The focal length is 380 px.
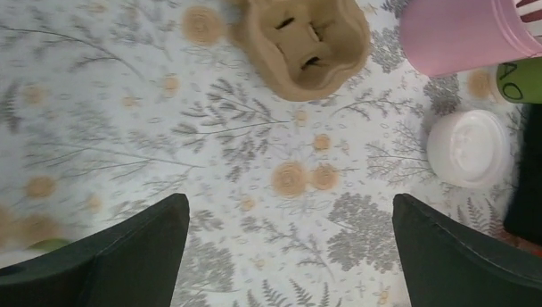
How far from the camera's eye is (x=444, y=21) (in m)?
0.38

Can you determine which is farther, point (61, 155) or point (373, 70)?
point (373, 70)

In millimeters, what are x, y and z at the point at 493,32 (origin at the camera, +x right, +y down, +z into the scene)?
(204, -111, 333)

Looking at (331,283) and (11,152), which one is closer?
(11,152)

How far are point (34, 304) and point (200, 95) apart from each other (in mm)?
336

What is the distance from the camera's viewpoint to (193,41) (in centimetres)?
38.5

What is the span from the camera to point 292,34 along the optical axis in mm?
371

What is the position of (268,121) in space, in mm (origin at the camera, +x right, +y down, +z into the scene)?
(-2, -34, 409)

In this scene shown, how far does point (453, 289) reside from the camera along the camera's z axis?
9.1 centimetres

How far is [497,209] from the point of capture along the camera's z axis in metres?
0.50

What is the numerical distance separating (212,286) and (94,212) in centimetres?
13.5

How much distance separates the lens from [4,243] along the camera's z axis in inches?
13.72

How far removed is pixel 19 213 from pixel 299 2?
0.31 metres

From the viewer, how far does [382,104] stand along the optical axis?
44.6 cm

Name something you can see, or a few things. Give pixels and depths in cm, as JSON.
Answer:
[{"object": "pink cup", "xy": [475, 15], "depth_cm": 34.1}, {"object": "brown carrier", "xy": [283, 15], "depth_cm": 35.7}, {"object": "loose lid", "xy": [468, 147], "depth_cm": 43.8}]

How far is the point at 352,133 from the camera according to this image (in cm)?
43.7

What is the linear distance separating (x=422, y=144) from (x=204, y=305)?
313mm

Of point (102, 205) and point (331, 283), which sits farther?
point (331, 283)
